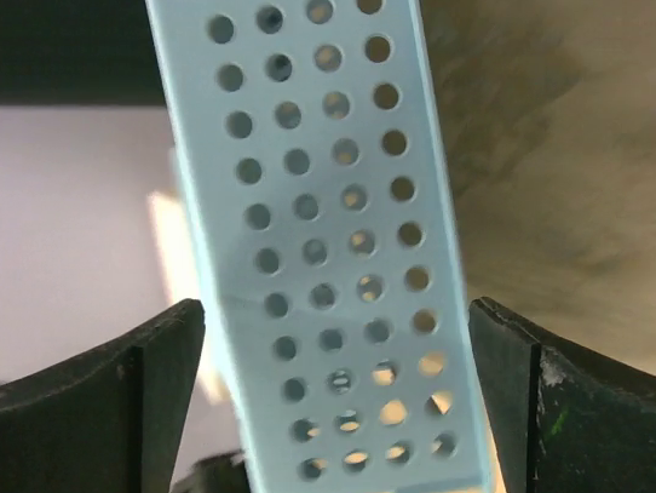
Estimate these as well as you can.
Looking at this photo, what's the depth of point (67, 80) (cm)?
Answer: Along the camera's viewing axis, point (67, 80) is 41.6 centimetres out.
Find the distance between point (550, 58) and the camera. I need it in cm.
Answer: Point (550, 58) appears at a camera distance of 20.2 centimetres.
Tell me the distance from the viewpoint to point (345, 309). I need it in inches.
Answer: Relative to the camera, point (345, 309) sits at a depth of 6.0 inches.
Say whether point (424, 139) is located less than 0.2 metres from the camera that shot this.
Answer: Yep.
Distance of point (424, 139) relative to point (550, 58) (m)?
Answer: Measured in 3D, the distance from point (550, 58) to point (424, 139) is 0.097 metres.
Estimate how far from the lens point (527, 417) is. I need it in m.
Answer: The z-distance from the camera to point (527, 417) is 0.102 metres.
